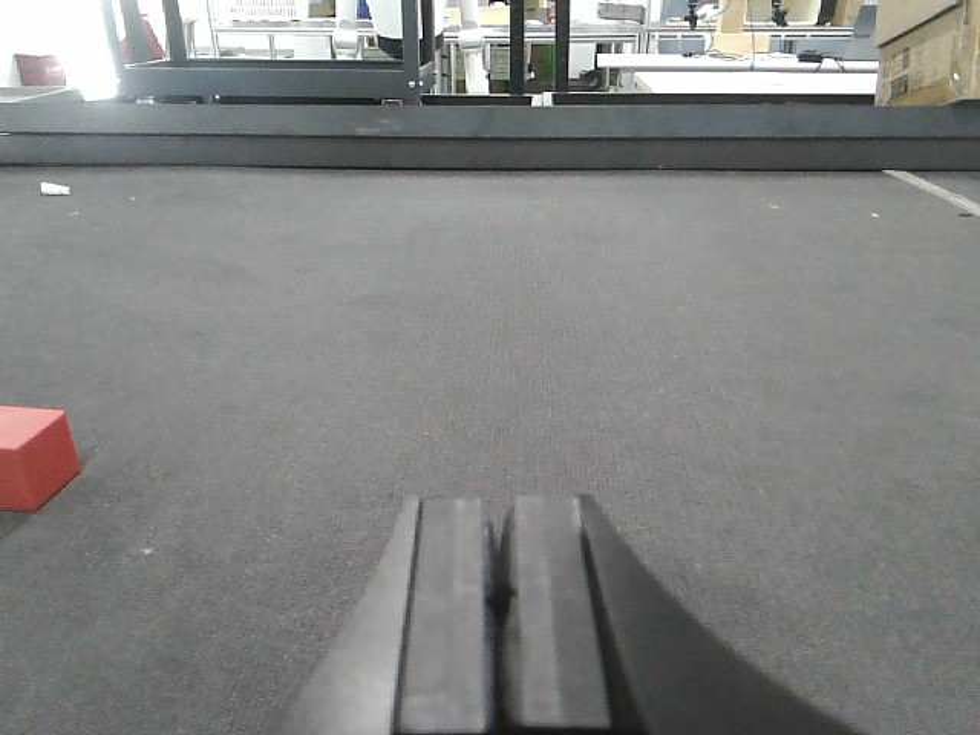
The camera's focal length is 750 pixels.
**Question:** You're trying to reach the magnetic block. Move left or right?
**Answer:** left

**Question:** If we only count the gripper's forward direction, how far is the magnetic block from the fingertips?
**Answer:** approximately 8.0 inches

